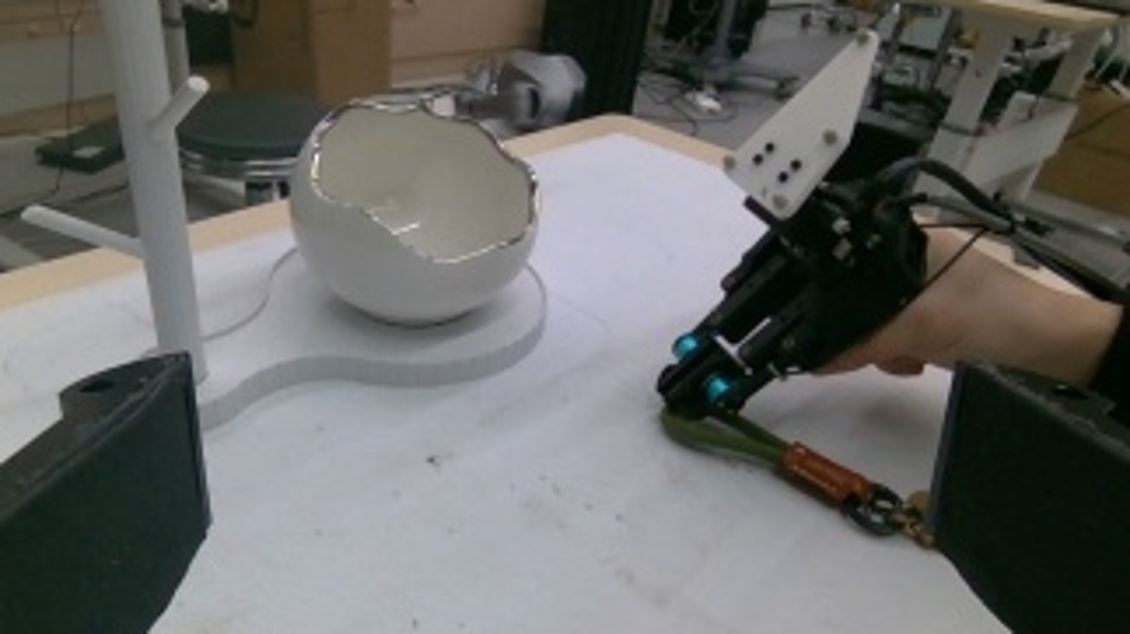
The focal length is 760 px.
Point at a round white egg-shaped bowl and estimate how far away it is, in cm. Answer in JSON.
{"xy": [414, 197], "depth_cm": 45.7}
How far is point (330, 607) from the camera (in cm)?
28.6
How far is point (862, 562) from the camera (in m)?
0.328
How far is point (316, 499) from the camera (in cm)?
33.1
